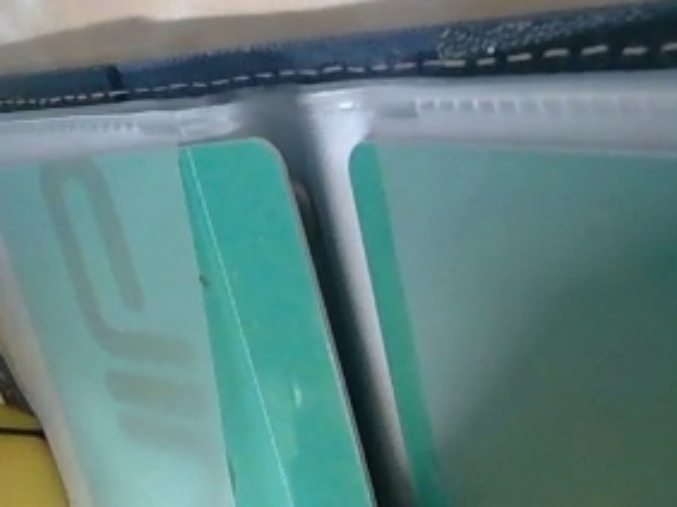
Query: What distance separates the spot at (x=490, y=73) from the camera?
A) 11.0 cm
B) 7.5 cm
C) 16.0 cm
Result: B
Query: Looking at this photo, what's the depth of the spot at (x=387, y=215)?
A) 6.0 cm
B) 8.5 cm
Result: B
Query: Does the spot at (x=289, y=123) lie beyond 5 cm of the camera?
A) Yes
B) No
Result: A
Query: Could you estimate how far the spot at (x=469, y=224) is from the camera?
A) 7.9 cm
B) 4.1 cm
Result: A
